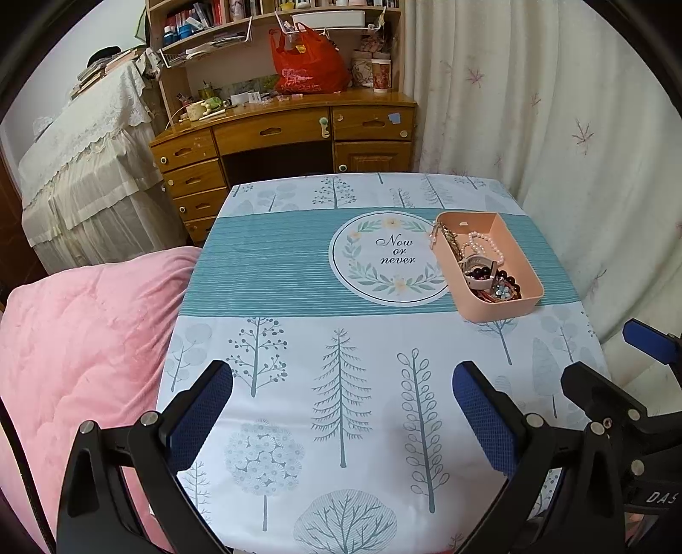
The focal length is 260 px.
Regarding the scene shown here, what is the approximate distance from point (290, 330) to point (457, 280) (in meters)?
0.22

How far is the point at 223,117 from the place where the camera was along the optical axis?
0.83 meters

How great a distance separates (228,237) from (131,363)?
14.20 inches

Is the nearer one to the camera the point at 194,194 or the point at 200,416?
the point at 200,416

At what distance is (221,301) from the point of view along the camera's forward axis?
35.3 cm

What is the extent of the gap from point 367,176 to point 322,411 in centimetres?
48.2

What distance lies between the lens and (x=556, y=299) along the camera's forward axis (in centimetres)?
32.2

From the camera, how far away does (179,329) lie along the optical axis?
326 mm

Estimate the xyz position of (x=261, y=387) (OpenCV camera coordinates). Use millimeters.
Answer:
(-89, 112, 276)

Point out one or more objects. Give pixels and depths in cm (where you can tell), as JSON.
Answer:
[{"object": "curtain", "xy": [554, 107]}, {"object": "pink rectangular tray", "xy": [527, 273], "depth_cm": 31.6}, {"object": "pink quilt", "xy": [77, 362]}, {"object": "red bag", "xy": [307, 64], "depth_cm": 76.8}, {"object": "tablecloth", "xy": [341, 341], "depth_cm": 30.8}, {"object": "wooden desk", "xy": [281, 137], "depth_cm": 92.1}]

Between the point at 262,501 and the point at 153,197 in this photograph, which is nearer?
the point at 262,501

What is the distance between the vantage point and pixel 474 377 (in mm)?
86

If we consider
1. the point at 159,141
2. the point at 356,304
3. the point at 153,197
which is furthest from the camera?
the point at 153,197

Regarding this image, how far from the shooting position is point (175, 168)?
3.111 feet

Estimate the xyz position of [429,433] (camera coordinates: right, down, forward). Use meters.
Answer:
(0.095, 0.152, 0.235)

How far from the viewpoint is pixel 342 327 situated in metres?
0.32

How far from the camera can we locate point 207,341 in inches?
12.36

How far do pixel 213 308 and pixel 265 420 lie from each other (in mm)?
179
